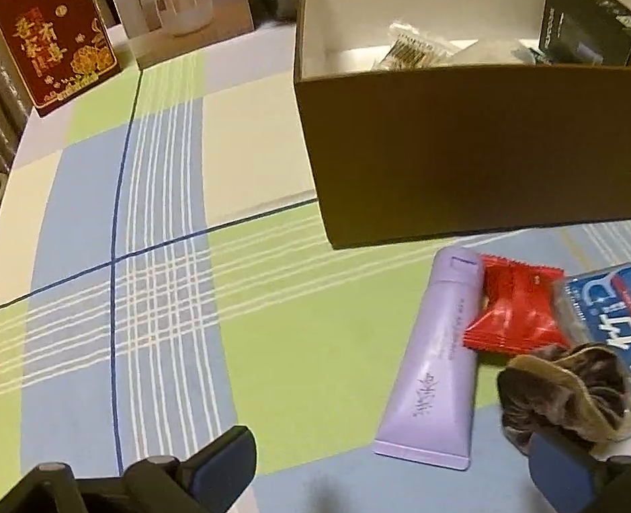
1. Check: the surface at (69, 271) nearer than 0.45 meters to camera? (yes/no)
Yes.
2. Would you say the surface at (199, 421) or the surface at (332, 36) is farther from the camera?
The surface at (332, 36).
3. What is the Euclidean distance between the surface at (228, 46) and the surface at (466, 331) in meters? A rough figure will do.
~0.41 meters.
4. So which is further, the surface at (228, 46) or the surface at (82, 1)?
The surface at (228, 46).
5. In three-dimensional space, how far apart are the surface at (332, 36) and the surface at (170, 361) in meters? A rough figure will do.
~0.32 meters.
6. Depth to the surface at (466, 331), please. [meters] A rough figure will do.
~0.23 meters.
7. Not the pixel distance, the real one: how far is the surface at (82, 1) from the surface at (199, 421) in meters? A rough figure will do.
~0.43 meters.
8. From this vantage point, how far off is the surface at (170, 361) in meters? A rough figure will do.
~0.27 meters.
